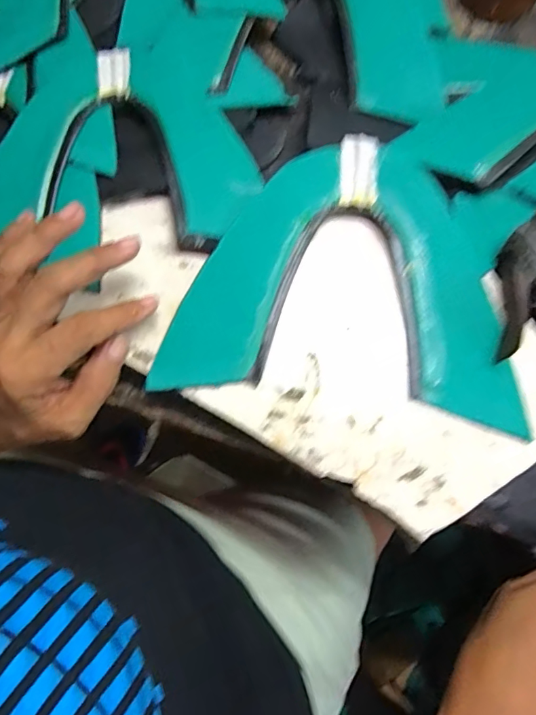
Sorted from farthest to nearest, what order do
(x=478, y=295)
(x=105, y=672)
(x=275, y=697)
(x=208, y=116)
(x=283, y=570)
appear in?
(x=283, y=570) > (x=275, y=697) > (x=208, y=116) > (x=478, y=295) > (x=105, y=672)

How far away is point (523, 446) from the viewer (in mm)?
272

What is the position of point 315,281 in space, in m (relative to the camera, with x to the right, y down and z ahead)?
(0.029, -0.048, 0.292)

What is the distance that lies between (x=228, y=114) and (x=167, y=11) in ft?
0.30

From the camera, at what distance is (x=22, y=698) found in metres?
0.16

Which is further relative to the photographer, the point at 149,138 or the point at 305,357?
the point at 149,138

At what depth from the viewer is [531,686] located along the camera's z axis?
227 millimetres

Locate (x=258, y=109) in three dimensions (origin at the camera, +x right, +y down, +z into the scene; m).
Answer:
(-0.006, -0.178, 0.333)

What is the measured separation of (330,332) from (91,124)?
0.21 m

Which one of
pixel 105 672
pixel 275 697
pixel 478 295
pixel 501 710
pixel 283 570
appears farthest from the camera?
pixel 283 570

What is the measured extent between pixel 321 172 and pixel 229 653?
0.35 meters

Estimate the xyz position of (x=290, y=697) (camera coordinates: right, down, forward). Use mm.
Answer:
(17, 254, 369)

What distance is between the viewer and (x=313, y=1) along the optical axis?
1.158ft

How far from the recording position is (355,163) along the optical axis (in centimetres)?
29.8

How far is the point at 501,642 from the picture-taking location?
241 millimetres

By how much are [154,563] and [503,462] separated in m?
0.27

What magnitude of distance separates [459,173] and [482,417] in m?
0.15

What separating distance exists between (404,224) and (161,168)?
161mm

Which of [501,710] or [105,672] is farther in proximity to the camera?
[501,710]

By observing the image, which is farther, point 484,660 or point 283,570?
point 283,570

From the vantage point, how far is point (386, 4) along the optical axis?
350 millimetres

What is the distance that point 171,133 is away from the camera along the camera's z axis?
0.32 meters

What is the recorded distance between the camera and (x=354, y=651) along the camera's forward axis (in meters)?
0.44
